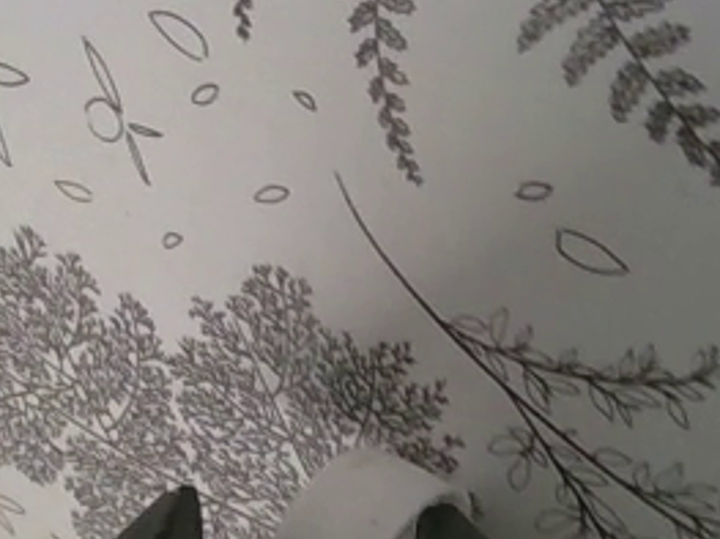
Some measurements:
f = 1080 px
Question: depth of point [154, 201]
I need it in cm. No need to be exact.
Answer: 16cm

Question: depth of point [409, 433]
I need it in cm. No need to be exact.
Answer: 15cm

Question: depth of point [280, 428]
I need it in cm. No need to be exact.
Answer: 16cm

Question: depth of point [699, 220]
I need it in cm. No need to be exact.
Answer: 11cm

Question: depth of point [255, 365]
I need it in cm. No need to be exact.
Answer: 16cm

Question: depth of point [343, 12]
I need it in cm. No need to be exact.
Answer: 13cm

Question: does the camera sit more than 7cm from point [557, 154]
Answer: yes

